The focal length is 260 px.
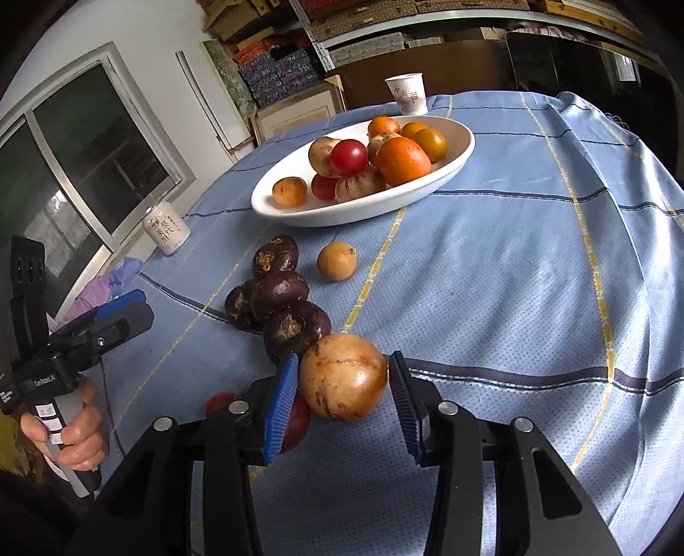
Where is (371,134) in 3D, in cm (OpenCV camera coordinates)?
(3.4, -19.0, 27.7)

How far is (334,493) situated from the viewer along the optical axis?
0.321ft

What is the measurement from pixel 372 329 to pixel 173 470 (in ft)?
0.421

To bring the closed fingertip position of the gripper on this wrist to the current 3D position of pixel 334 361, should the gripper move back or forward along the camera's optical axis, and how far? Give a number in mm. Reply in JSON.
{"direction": "back", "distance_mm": 20}

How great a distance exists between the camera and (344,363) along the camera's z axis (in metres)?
0.108

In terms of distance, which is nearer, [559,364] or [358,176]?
[559,364]

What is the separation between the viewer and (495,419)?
0.097 m

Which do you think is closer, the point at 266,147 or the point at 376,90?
the point at 266,147

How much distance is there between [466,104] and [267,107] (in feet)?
4.528

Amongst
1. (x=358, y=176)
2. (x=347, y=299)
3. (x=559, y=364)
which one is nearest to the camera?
(x=559, y=364)

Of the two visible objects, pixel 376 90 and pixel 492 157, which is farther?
pixel 376 90

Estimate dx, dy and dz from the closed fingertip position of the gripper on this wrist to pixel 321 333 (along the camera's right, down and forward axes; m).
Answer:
(-0.014, -0.013, 0.018)

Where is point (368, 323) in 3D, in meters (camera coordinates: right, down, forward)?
(0.015, 0.019, 0.161)

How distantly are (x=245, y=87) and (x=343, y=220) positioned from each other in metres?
1.815

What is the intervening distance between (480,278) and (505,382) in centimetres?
6.9

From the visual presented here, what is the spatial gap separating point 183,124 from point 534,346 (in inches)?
66.75

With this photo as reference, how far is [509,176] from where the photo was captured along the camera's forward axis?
20.0cm

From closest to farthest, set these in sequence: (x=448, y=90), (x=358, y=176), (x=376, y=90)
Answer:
(x=358, y=176)
(x=448, y=90)
(x=376, y=90)

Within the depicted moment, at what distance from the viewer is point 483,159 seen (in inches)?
9.17

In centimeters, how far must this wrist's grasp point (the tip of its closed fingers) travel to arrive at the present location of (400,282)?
7.1

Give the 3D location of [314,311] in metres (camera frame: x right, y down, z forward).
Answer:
(-0.017, 0.012, 0.155)

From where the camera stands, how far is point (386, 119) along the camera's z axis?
0.264 m

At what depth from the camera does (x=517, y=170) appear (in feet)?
0.666

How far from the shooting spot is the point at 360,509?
0.089m

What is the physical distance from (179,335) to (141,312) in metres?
0.116

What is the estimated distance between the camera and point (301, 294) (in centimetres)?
16.8

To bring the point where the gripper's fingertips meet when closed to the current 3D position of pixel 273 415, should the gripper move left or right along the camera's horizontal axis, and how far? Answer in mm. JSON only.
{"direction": "left", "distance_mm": 24}
